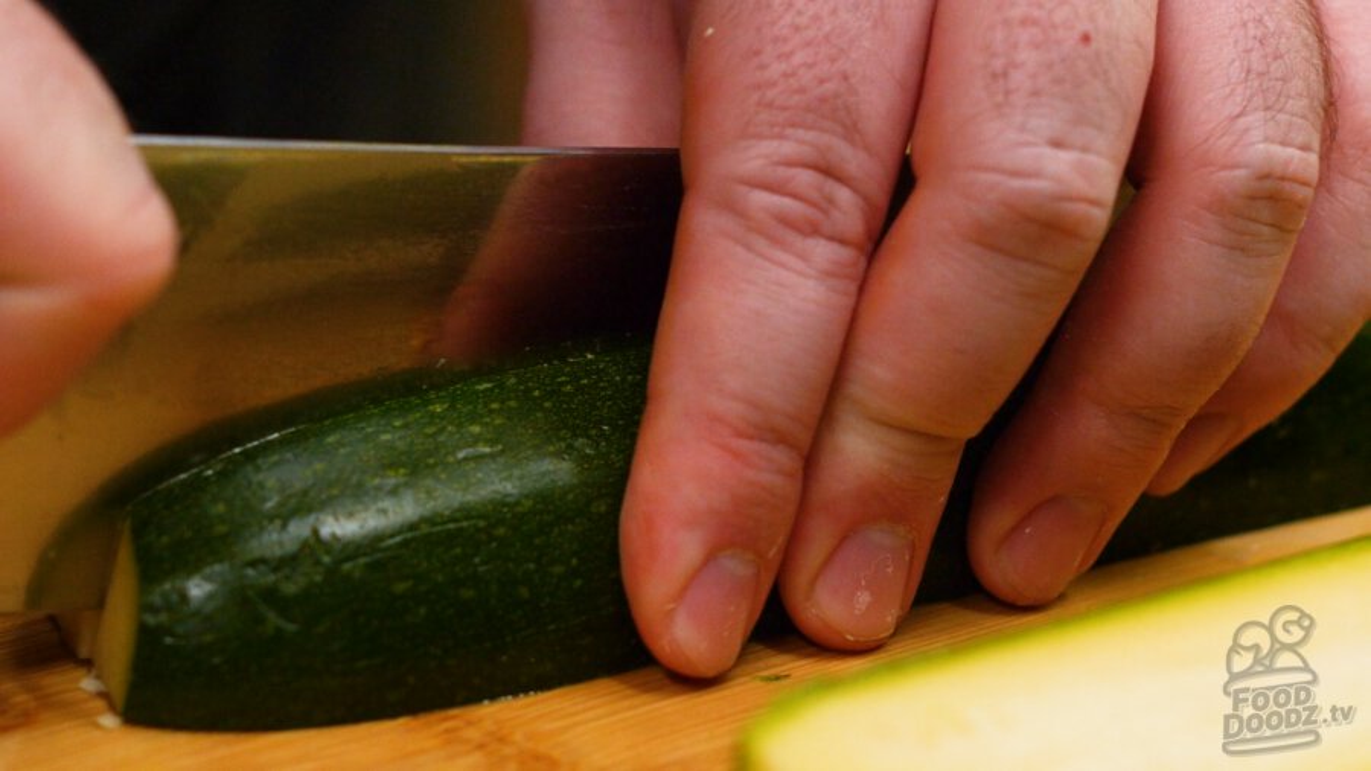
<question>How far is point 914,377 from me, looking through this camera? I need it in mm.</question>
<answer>221 mm.</answer>
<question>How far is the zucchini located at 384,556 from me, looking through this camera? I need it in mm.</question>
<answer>223 mm.</answer>
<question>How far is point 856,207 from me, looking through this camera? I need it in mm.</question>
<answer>220 mm.</answer>
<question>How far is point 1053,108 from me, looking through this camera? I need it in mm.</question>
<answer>213 mm.</answer>
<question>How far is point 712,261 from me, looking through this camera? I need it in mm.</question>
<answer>220 mm.</answer>
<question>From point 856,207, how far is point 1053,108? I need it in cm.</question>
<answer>Close to 2.3 cm.</answer>
